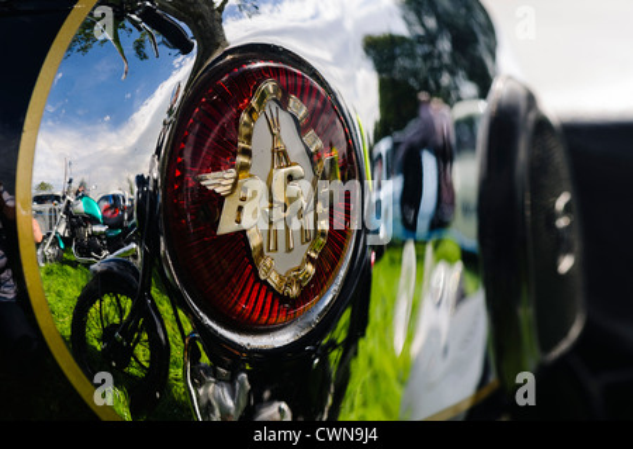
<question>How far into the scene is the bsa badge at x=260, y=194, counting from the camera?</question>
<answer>Around 30.9 cm.</answer>
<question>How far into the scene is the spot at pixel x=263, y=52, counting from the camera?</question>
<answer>Around 31.1 cm.</answer>
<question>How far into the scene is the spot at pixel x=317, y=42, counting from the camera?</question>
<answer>Around 30.1 cm.</answer>
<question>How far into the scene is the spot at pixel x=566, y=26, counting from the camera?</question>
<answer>Around 26.2 cm.</answer>
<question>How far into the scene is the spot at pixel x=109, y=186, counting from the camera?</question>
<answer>Around 31.6 cm.</answer>
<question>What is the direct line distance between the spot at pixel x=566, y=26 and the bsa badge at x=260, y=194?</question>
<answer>Around 9.3 cm.</answer>
